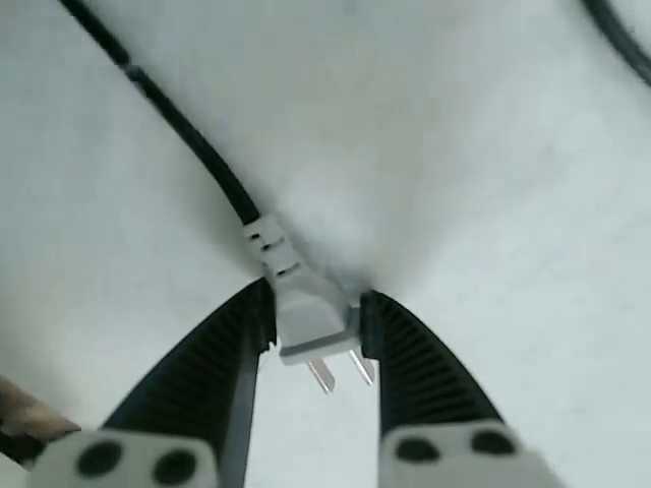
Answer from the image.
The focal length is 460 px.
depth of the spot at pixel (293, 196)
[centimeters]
That's 11.4 cm.
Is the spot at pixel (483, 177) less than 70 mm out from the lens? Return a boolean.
false
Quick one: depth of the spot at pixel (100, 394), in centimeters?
The camera is 15.7 cm from the spot at pixel (100, 394).
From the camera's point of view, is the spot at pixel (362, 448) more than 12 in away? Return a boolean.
false
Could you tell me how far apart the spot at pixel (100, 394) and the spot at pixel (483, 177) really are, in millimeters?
My estimate is 140 mm.
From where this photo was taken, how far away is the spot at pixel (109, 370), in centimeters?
Its depth is about 15.0 cm.
